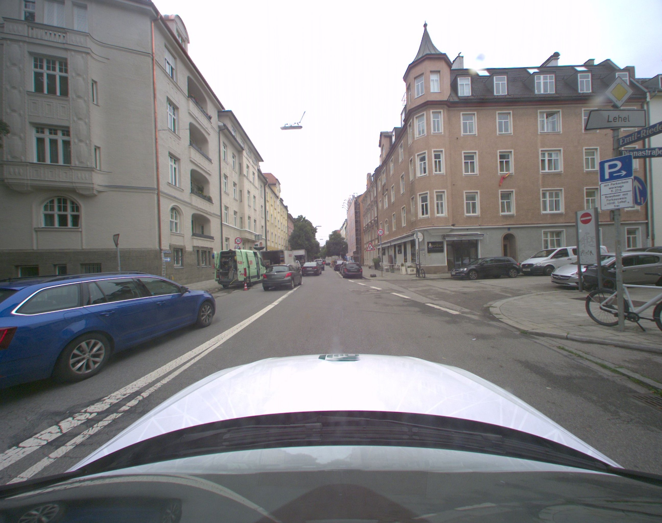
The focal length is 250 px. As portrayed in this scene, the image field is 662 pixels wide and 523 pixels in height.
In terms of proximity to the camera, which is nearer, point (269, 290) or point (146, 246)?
point (269, 290)

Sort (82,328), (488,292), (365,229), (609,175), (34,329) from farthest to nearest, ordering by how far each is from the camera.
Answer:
(365,229) > (488,292) > (609,175) > (82,328) > (34,329)

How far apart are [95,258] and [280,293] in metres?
12.5

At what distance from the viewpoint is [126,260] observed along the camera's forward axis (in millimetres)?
15669

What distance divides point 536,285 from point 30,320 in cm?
1563

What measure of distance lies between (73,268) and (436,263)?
974 inches

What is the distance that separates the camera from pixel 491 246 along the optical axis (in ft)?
68.2

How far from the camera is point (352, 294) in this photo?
11321mm

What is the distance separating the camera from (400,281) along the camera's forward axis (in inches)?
662

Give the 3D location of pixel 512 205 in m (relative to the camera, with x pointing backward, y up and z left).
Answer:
(-20.98, 4.55, -14.97)

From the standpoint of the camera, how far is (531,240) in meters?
20.8

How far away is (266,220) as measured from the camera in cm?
4676

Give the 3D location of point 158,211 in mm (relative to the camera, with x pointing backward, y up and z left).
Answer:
(-16535, 3203, 11804)

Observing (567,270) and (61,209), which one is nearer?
(567,270)

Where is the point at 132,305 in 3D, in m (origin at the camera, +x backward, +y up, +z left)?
(-4.19, -0.76, 3.43)

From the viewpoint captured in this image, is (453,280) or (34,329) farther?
(453,280)

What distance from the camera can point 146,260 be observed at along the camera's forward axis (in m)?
16.0

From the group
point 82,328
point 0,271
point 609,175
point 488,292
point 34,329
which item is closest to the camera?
point 34,329

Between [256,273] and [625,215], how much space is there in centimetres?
3083

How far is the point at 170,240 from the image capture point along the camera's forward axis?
17956 mm

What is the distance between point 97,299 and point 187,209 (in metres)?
19.0

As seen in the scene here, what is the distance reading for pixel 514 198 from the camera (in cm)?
2094

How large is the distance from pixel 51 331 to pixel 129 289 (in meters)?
1.34
